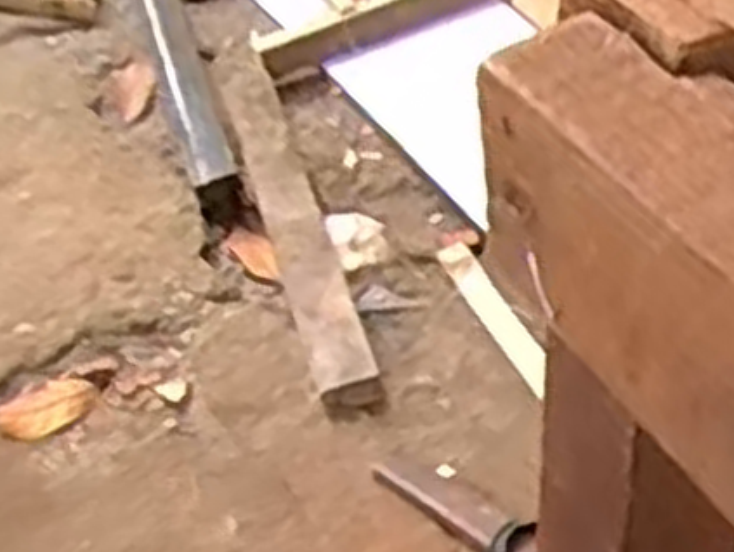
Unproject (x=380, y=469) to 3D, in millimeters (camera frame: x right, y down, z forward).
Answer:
(13, 176, 1245)

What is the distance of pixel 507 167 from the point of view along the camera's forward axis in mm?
307

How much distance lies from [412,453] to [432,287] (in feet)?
0.846

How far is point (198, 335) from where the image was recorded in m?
1.426

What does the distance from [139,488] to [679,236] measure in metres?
1.090

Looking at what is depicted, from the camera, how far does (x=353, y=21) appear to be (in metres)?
1.804

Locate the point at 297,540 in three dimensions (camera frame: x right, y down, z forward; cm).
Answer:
(-6.1, 23.1, 118.7)

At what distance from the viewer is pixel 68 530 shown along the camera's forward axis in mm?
1239

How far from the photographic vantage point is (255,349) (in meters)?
1.379

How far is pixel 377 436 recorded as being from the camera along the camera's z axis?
1.285 meters

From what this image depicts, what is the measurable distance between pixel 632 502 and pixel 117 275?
1.191 metres

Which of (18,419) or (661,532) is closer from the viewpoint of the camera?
(661,532)

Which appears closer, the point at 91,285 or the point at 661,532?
the point at 661,532

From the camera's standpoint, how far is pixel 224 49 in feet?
6.145

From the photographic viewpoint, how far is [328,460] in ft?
4.185

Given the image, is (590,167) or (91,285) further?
(91,285)

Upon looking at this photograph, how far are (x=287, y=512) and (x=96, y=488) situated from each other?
0.195 meters

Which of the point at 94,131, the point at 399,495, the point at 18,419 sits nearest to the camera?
the point at 399,495

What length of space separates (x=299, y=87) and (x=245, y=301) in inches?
16.35

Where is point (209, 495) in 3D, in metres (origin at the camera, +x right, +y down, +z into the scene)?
(-0.147, 0.204, 1.266)

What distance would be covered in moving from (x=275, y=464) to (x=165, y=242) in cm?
36.4

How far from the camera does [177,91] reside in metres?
1.721

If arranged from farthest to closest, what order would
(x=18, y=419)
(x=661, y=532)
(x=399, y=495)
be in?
(x=18, y=419) → (x=399, y=495) → (x=661, y=532)
